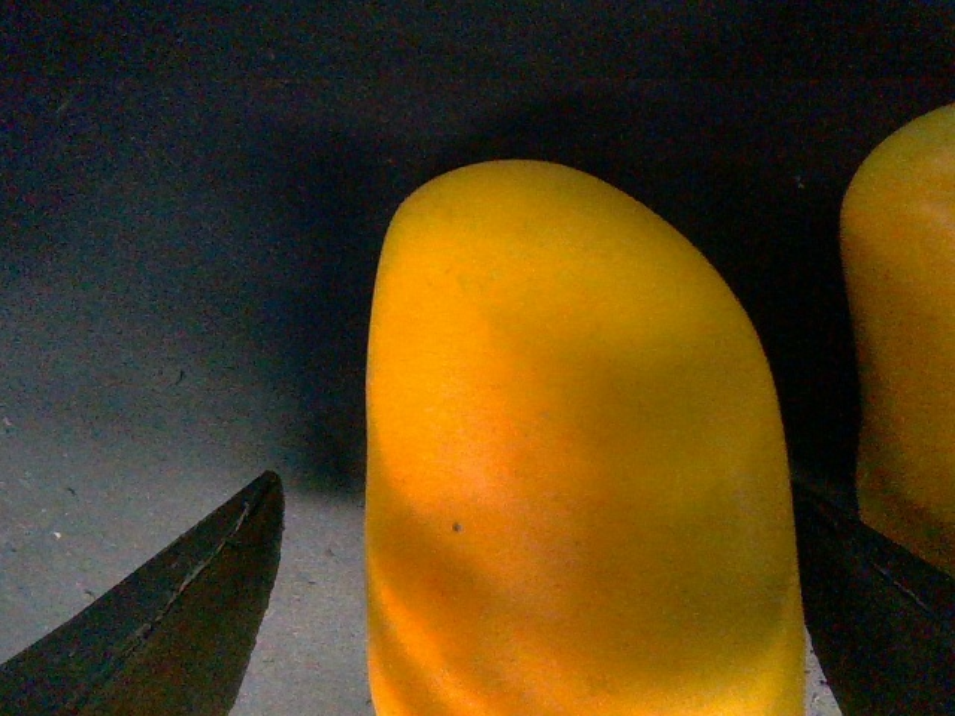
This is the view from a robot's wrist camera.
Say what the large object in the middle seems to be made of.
It seems to be made of smooth plastic or rubber, or it may have a waxy skin like a fruit or vegetable.
Please tell me the depth of the mango at [576, 373] as seen from the camera. No need to be exact.
~7 cm.
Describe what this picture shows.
A smooth, rounded yellow-orange object sits between two dark gripper fingers over a grey surface, with a similar object partly in view at the right edge.
the move, not forward, that aims the claw at the mango at [576, 373]? No need to be exact.
0 cm to the right / 3 cm up.
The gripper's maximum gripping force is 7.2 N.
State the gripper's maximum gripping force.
The gripper's maximum gripping force is 7.2 N.
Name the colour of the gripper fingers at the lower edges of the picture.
Black or dark grey
